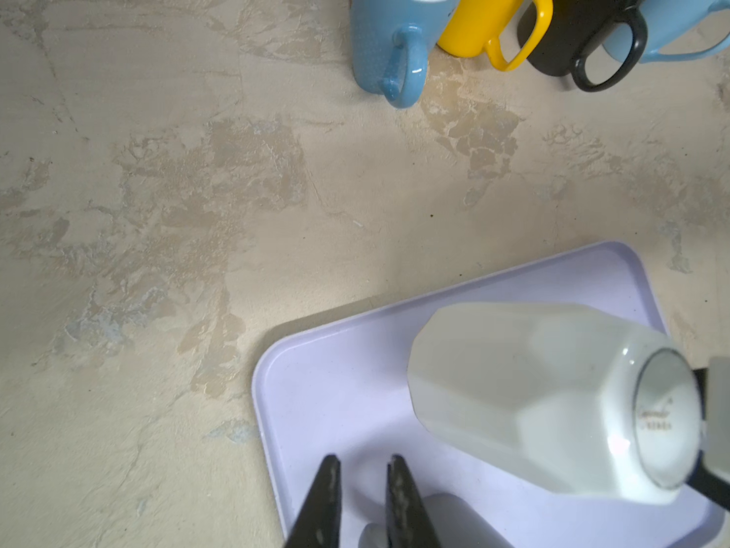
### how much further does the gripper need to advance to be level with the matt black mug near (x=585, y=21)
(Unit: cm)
The matt black mug near (x=585, y=21) is 30.9 cm ahead.

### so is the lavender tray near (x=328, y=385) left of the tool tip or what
Yes.

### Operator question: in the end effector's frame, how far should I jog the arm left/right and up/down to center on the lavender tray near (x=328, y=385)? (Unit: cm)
The in-plane displacement from the gripper axis to the lavender tray near (x=328, y=385) amounts to 3.2 cm to the left and 9.0 cm down.

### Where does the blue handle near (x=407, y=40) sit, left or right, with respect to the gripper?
For the blue handle near (x=407, y=40), it's right.

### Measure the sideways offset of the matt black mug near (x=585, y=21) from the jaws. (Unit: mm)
Just about 197 mm to the right.

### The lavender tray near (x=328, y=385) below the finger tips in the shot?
No.

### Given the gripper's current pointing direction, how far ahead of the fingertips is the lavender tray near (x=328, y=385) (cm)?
Approximately 13.4 cm.

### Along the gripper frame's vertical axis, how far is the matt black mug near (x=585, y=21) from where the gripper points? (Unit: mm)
For the arm to point straight at the matt black mug near (x=585, y=21), its up/down shift in the end effector's frame is 154 mm up.

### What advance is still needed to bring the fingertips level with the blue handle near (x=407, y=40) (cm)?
Looks like 20.6 cm.

